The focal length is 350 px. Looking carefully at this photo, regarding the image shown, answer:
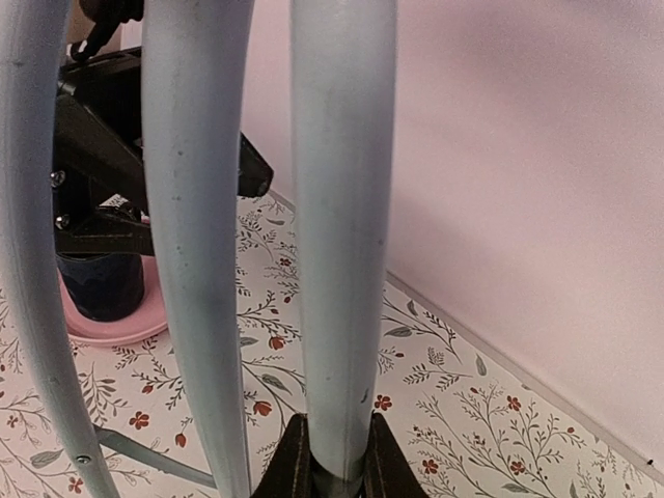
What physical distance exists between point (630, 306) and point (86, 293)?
526 mm

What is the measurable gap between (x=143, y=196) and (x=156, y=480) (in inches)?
8.71

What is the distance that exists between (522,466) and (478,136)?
33.4cm

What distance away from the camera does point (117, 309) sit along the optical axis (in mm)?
295

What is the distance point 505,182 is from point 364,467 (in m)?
0.342

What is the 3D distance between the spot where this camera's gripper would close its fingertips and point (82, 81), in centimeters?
14.9

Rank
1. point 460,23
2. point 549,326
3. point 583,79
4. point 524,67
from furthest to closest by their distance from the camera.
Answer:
point 549,326
point 460,23
point 524,67
point 583,79

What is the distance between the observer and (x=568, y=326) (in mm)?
323

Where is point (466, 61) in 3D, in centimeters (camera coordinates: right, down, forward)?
(14.1, -19.6, 32.2)

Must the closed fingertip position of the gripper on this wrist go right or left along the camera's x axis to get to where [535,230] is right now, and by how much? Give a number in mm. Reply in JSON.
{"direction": "right", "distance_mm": 209}

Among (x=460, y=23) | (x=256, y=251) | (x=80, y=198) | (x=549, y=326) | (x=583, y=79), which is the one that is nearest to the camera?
(x=80, y=198)

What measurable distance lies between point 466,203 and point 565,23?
225 millimetres

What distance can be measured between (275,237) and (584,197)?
379 millimetres

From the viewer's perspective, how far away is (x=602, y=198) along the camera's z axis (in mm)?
268

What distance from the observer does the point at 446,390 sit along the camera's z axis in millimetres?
319

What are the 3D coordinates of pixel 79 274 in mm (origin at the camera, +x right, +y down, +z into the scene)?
(-220, 24, 252)

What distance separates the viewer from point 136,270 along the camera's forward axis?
0.303m

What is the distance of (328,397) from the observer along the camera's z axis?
0.062 m

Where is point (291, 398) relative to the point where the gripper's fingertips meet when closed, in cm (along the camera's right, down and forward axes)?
(-3.8, 7.9, 19.3)

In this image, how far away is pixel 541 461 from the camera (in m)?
0.257

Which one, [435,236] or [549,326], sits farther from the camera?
[435,236]

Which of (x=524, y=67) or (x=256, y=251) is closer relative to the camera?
(x=524, y=67)

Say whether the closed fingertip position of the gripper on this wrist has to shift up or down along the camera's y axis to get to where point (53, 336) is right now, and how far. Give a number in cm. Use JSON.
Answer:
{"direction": "up", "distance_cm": 3.3}

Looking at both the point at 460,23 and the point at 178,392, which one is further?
the point at 460,23

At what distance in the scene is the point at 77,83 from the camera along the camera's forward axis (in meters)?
0.097

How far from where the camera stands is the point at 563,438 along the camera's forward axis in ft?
0.912

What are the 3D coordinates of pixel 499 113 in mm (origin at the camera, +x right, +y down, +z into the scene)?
(170, -137, 318)
